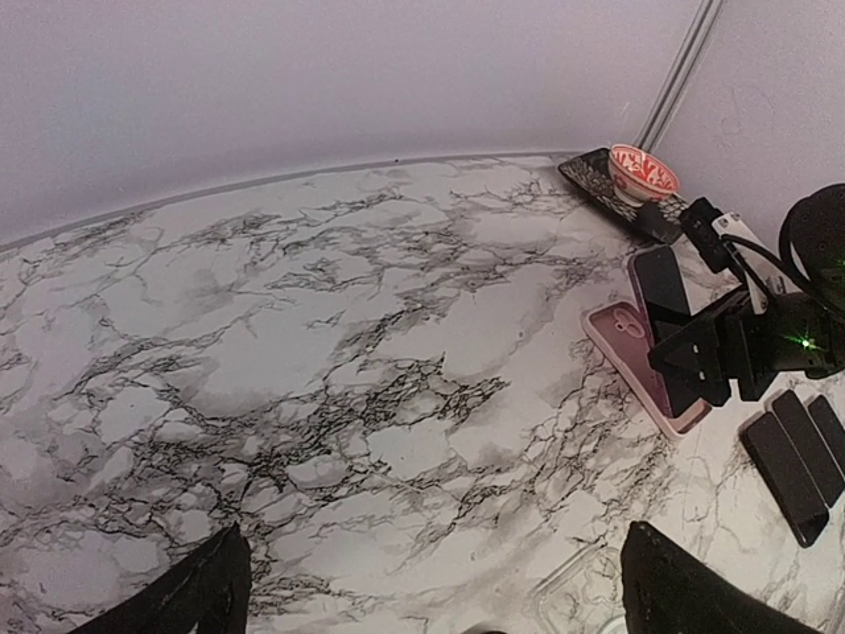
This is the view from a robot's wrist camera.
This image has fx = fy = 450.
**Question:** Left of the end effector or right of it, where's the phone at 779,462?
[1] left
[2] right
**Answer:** 2

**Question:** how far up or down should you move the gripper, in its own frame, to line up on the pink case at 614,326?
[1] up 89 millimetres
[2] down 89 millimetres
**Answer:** 2

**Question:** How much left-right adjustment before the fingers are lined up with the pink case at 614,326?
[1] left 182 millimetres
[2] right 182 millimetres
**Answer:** 2

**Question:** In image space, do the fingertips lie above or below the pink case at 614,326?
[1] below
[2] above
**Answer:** 1

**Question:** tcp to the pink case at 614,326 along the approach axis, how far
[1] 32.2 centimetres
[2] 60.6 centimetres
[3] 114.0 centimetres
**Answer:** 1

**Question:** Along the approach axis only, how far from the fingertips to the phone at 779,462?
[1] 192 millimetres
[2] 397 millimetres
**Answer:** 1

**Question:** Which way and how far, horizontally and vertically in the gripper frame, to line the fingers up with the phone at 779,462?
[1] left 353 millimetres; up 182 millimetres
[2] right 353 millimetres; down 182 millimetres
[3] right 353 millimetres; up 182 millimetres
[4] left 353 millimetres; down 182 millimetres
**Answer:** 2

